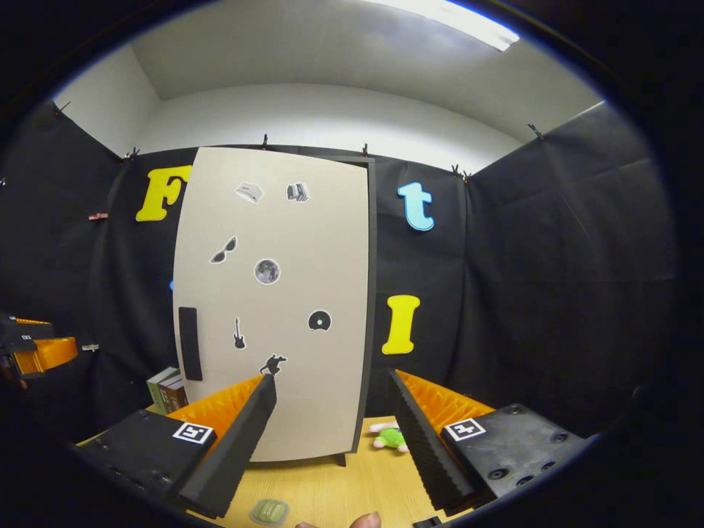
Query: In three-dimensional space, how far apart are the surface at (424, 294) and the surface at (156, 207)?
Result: ~51.6 in
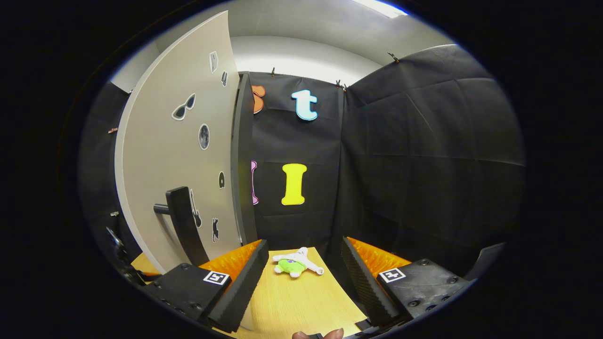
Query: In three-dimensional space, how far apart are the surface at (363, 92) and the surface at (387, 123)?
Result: ~15.3 in
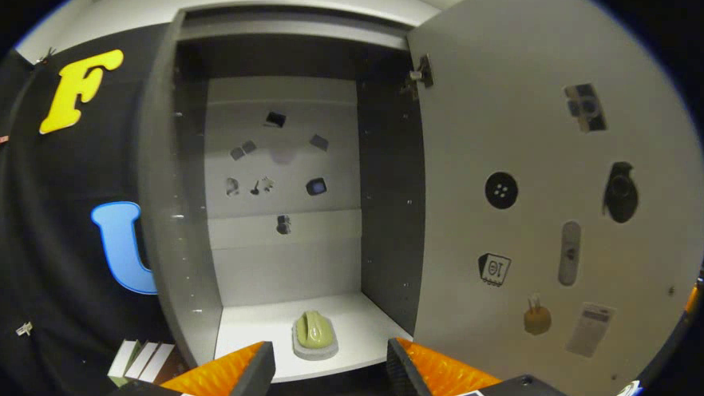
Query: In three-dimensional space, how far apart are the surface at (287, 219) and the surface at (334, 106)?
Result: ~13.6 in
